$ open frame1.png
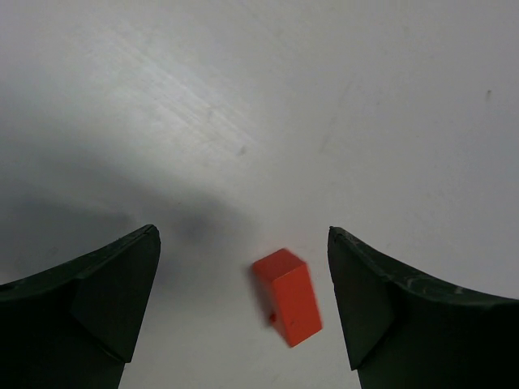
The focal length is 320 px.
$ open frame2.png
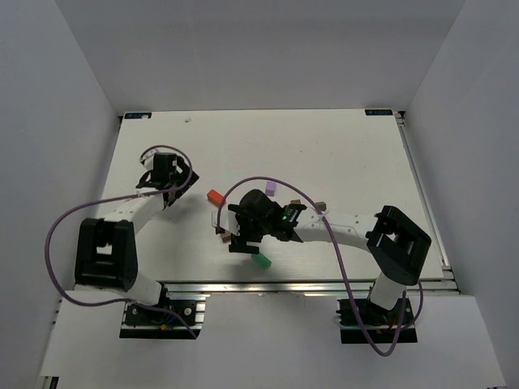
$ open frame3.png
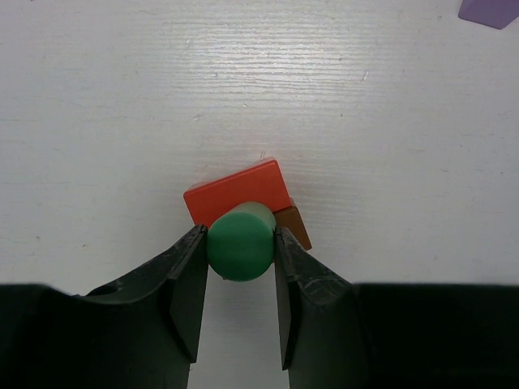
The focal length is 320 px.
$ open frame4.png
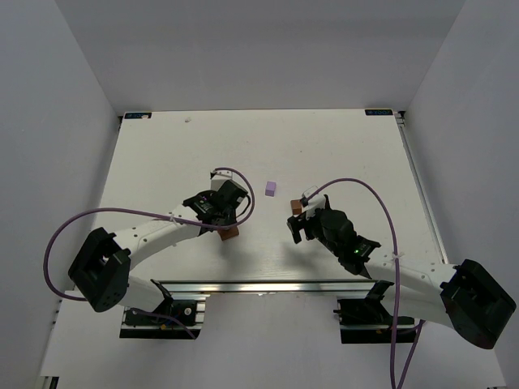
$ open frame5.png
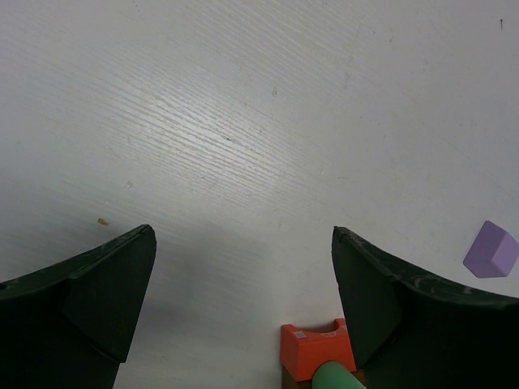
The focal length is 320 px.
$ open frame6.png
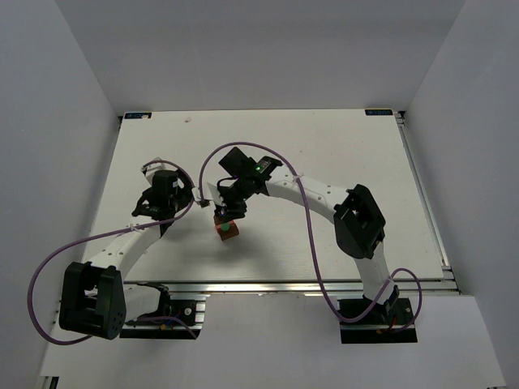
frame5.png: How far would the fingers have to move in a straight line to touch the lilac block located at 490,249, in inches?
11.0in
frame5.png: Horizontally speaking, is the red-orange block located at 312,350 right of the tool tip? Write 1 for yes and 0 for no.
1
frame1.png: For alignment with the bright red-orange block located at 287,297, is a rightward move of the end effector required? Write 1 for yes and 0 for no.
1
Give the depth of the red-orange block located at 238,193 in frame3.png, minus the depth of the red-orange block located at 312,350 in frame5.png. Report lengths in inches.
-1.5in
